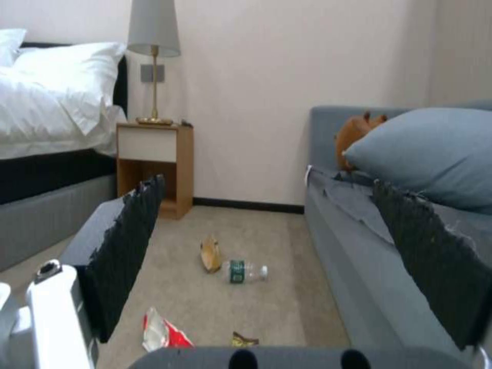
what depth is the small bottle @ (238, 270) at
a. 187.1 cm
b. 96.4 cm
b. 96.4 cm
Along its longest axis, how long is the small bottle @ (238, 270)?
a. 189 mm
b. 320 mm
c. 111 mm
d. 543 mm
a. 189 mm
